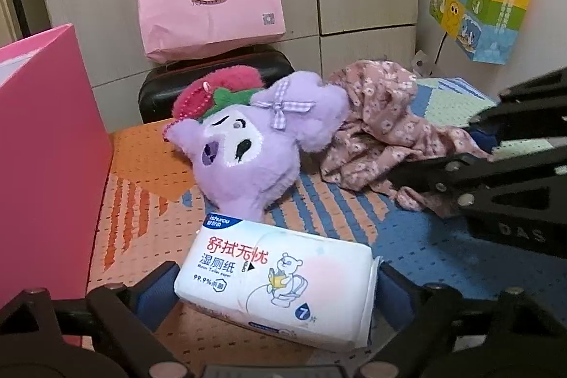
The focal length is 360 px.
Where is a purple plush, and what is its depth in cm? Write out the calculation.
Location: (241, 151)
Endpoints: (196, 181), (346, 117)
Apparent span = √((346 − 196)² + (181 − 117)²) = 163 px
Physical span ≈ 9.2 cm
Depth = focal length × physical span ÷ apparent span = 360 × 9.2 ÷ 163 = 20.3 cm
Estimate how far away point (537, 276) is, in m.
0.139
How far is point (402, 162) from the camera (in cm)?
18.0
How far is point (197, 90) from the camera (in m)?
0.231
